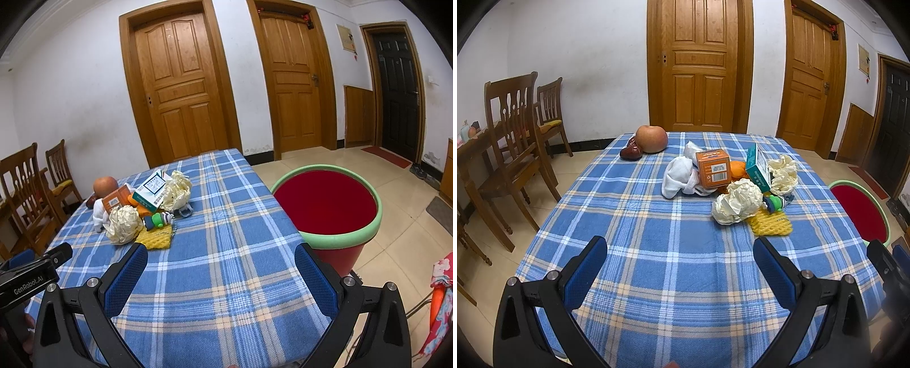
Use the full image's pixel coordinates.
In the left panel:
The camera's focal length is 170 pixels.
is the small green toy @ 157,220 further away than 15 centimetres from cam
yes
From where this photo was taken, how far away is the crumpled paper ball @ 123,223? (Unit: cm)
22.3 centimetres
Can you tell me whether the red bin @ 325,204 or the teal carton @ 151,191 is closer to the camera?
the teal carton
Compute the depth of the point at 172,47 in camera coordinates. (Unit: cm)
129.3 centimetres
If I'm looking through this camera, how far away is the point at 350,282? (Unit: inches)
2.4 inches
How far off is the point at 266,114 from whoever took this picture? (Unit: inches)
63.3 inches
